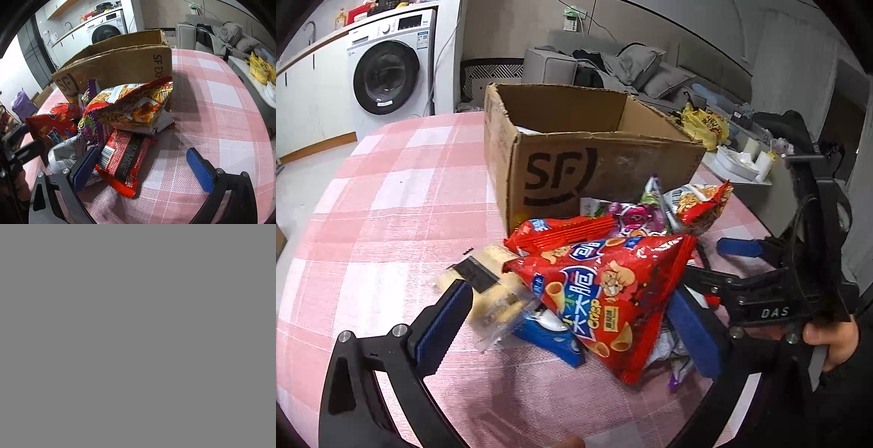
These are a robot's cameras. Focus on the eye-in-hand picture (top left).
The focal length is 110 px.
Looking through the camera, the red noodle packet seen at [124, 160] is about 11 cm away.
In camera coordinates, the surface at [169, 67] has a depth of 11 cm.
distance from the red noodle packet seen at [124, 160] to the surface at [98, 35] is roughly 205 cm
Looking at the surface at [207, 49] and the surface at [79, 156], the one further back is the surface at [207, 49].
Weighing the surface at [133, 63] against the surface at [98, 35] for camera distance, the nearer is the surface at [133, 63].
